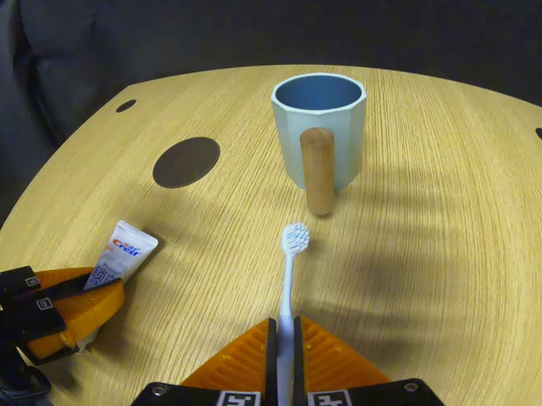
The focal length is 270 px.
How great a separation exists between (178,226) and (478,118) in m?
0.428

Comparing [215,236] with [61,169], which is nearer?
[215,236]

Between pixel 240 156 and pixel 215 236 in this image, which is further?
pixel 240 156

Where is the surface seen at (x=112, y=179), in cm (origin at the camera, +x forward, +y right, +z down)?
(32.2, -22.7, -3.9)

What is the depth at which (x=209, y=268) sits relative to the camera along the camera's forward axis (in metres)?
0.211

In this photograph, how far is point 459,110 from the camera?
0.937 ft

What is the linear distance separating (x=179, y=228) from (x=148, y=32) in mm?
541

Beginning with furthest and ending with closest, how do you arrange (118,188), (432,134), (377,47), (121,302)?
(377,47) → (118,188) → (432,134) → (121,302)

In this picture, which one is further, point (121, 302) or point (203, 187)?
point (203, 187)

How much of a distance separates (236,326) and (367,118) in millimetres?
301

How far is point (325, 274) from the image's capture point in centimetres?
19.1

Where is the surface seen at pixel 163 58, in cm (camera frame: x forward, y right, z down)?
(49.5, -26.1, -39.8)

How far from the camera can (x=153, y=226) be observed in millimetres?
253

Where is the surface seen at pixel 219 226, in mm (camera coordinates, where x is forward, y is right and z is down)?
(237, -48, 24)

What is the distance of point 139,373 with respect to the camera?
0.509 ft

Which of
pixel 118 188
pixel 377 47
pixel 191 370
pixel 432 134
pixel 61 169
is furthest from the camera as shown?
pixel 61 169

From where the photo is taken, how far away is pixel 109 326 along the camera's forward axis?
0.188 metres

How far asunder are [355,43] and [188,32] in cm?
33.7

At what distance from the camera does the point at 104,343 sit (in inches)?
6.92

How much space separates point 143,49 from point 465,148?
0.689 m

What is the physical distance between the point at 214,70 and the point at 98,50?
0.369 metres

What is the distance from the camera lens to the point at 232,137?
319mm

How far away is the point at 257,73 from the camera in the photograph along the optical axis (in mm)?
444
